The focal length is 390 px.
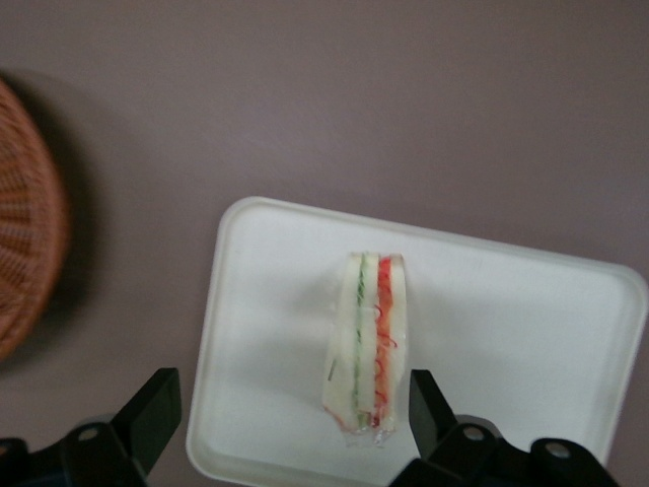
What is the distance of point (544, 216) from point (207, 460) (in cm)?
37.9

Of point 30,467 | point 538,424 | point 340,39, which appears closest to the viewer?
point 30,467

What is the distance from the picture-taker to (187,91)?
1.131 ft

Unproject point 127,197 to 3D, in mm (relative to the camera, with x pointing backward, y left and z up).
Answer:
(-353, 181, 46)

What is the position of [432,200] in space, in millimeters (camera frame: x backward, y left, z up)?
(-344, -92, 42)

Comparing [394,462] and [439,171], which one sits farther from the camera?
[394,462]

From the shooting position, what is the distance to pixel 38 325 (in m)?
0.365

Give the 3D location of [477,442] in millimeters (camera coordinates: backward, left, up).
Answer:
(-100, -38, -49)

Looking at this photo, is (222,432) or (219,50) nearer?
(219,50)

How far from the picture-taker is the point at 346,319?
1.109ft

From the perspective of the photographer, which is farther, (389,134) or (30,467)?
(389,134)

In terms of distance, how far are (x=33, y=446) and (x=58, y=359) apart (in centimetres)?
9.1

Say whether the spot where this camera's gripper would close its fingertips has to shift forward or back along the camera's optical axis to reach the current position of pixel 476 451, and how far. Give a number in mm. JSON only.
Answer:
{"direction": "back", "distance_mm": 67}

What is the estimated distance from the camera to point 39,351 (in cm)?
36.8

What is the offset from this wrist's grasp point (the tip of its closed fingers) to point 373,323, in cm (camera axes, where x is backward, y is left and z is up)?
(-16.3, -5.1, -0.9)

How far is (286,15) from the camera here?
1.103 feet

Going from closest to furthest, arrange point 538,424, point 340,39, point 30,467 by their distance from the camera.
point 30,467
point 340,39
point 538,424

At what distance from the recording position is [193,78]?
1.128ft

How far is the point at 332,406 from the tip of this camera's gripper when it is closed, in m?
0.180

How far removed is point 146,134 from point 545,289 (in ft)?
1.246

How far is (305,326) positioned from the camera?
0.356 meters

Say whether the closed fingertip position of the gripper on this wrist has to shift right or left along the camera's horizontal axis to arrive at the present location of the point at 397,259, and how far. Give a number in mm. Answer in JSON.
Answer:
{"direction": "right", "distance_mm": 73}

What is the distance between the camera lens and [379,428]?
0.312m

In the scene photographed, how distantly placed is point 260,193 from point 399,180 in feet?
0.404

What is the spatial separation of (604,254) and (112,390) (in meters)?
0.467

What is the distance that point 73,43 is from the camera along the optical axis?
34.4 cm

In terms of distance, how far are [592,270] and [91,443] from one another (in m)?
0.382
